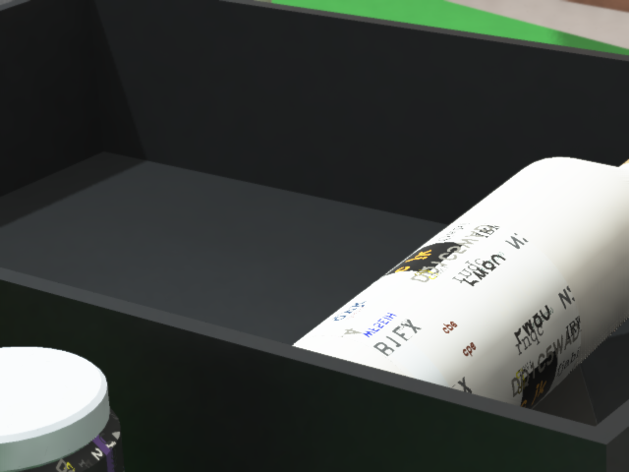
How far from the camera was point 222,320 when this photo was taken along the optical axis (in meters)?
1.06

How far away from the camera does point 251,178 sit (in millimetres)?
1259

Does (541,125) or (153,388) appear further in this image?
(541,125)

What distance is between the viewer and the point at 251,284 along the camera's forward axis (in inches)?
43.60

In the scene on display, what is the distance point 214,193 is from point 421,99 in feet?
0.53

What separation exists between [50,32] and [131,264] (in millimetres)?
201

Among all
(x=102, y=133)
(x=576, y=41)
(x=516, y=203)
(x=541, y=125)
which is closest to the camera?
(x=516, y=203)

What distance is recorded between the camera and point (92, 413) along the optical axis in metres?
0.72

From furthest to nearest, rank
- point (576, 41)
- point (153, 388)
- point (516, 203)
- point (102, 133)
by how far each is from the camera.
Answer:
1. point (576, 41)
2. point (102, 133)
3. point (516, 203)
4. point (153, 388)

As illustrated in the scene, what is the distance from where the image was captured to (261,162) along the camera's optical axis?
1.25 meters

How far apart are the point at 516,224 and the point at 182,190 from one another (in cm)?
39.7

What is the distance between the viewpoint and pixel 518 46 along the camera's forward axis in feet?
3.63

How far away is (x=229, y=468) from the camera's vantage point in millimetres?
781

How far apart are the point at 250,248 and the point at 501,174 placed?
0.15m

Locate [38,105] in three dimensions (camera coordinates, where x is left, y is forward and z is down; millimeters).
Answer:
(176, 1272, -83)

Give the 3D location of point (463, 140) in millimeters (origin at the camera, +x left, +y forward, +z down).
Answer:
(-86, 1150, -55)

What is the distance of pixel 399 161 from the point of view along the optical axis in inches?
46.58

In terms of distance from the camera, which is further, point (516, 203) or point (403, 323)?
point (516, 203)

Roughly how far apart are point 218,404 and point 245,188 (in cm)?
48.9

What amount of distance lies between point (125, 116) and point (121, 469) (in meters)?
0.59

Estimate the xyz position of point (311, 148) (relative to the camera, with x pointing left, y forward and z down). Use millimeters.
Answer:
(2, 1221, -53)

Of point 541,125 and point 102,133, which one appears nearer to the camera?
point 541,125

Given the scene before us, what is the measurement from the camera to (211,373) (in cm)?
76.9
